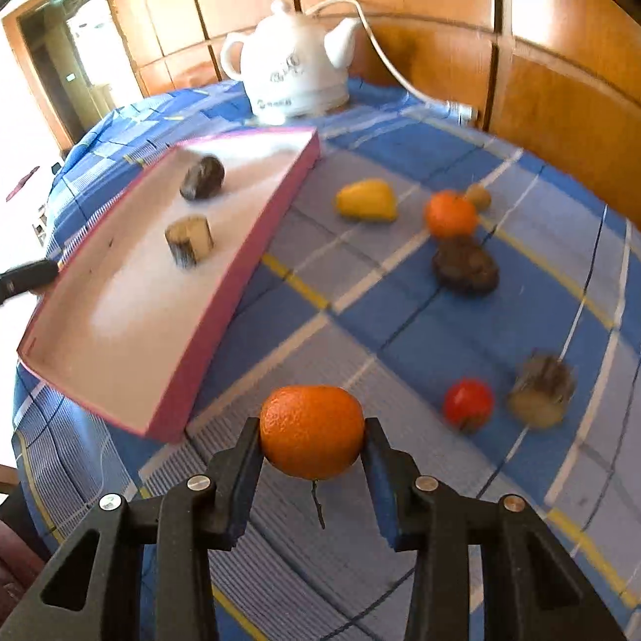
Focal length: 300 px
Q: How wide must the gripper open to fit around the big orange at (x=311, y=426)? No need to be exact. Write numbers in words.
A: thirty-seven millimetres
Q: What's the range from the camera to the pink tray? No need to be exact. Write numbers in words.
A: one hundred eighty-nine millimetres
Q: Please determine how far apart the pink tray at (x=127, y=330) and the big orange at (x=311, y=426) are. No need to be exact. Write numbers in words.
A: one hundred sixty-three millimetres
